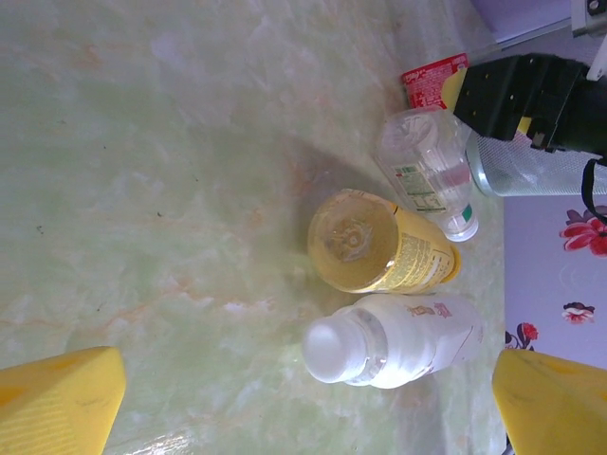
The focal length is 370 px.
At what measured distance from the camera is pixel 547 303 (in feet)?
2.147

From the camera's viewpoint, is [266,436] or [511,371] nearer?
[511,371]

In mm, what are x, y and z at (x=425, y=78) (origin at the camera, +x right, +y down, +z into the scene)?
(120, -146, 363)

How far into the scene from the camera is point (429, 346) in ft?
0.863

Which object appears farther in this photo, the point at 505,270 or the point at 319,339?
the point at 505,270

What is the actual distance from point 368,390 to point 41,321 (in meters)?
0.260

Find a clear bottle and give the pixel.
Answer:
(427, 175)

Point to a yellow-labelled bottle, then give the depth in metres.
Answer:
(379,242), 0.221 metres

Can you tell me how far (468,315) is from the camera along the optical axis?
1.098 feet

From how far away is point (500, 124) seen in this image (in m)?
0.281

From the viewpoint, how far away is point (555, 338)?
643 mm

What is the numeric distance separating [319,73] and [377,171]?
4.18 inches

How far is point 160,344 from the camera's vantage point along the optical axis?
191 millimetres

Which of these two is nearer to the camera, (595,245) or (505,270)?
(595,245)

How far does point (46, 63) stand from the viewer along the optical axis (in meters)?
0.158

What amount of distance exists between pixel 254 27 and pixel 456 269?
28.5cm

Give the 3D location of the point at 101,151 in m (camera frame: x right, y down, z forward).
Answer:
(-0.095, -0.036, 0.173)

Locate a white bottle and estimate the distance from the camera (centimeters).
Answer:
(397, 336), 24.6 centimeters

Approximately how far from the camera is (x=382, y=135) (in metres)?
0.357

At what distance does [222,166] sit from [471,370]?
466 mm
